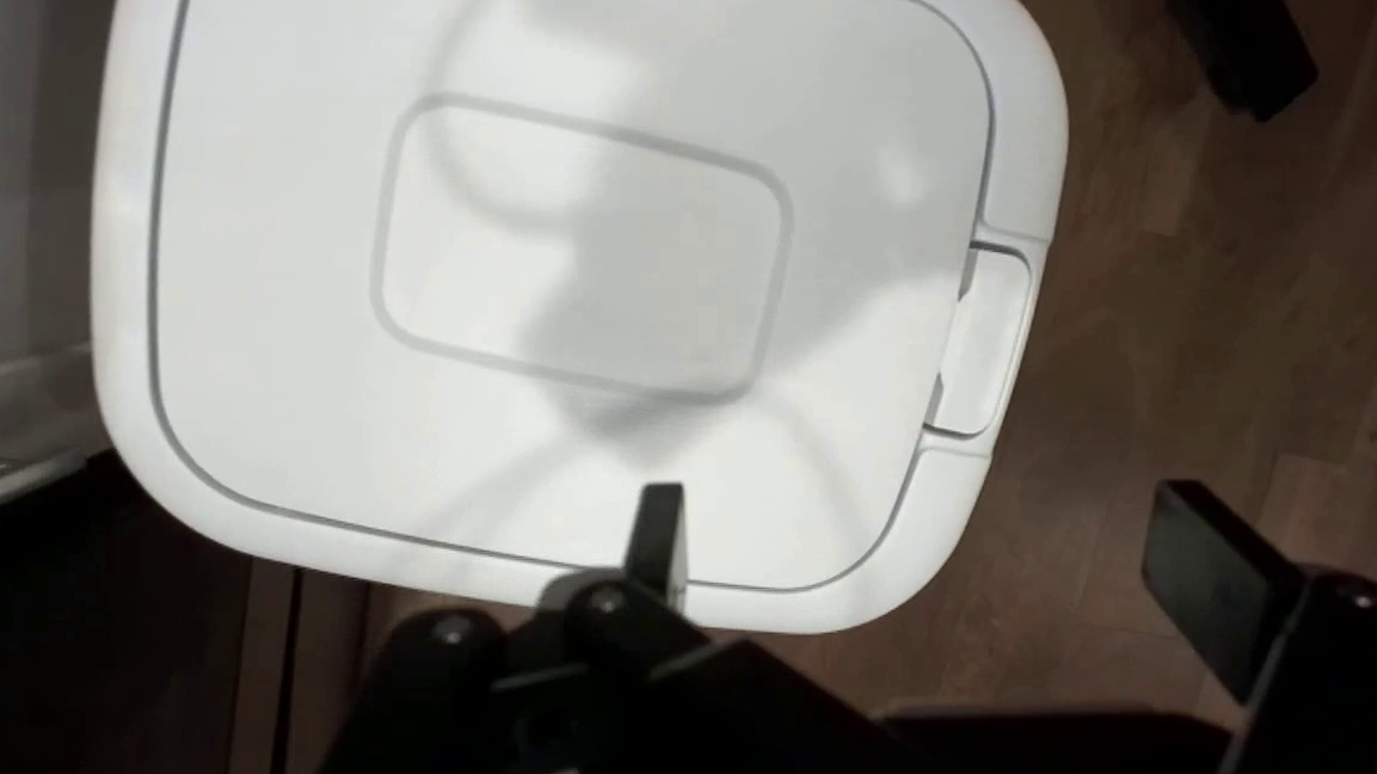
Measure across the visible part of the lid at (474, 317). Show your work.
Physical span ~ 39.0 cm
Opposite edges: (92, 317), (1031, 317)
Apparent span = 1031 - 92 = 939 px
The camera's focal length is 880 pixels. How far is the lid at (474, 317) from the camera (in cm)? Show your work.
Depth = focal length * physical span / apparent span = 880 * 39.0 / 939 = 36.5 cm
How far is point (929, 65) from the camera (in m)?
0.368
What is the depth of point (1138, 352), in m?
1.043
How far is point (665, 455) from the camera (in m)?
0.379
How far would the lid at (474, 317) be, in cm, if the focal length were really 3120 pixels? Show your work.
Depth = focal length * physical span / apparent span = 3120 * 39.0 / 939 = 129.6 cm
